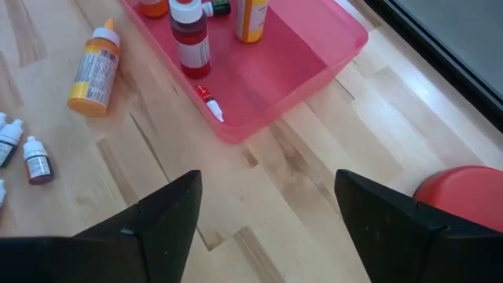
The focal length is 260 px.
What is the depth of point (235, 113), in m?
0.29
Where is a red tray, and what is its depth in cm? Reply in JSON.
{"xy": [268, 73], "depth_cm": 31.1}
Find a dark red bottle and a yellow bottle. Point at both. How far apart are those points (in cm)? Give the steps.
Dark red bottle: pixel (189, 19), depth ≈ 22.1 cm
Yellow bottle: pixel (91, 90), depth ≈ 25.0 cm
Difference across the image ≈ 11.7 cm
Depth difference = 25.0 − 22.1 = 2.9 cm
Total distance = √(difference across the image² + depth difference²) = √(11.7² + 2.9²) = 12.1 cm
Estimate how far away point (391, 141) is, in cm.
29.2
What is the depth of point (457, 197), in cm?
24.9
